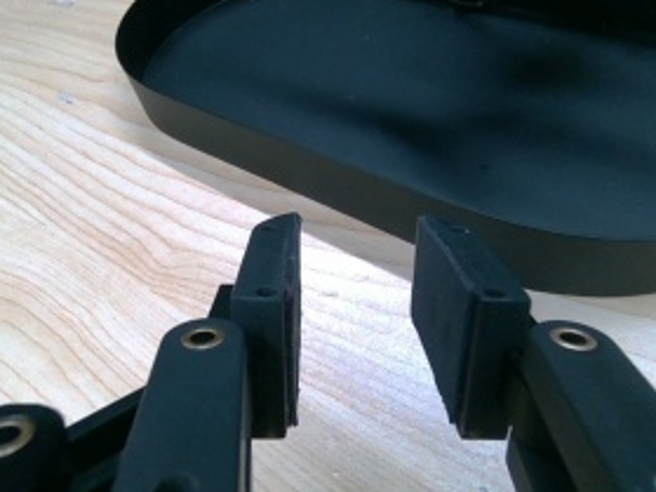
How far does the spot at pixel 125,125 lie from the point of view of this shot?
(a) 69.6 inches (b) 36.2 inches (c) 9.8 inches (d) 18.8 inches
(c) 9.8 inches
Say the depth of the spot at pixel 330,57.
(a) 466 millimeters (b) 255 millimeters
(b) 255 millimeters
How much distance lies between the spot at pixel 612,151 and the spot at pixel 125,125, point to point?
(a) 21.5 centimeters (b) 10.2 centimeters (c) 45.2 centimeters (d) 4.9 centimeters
(a) 21.5 centimeters
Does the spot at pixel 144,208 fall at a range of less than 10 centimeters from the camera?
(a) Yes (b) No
(b) No
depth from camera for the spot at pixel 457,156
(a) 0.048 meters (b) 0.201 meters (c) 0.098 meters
(b) 0.201 meters
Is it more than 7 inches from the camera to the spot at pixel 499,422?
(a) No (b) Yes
(a) No
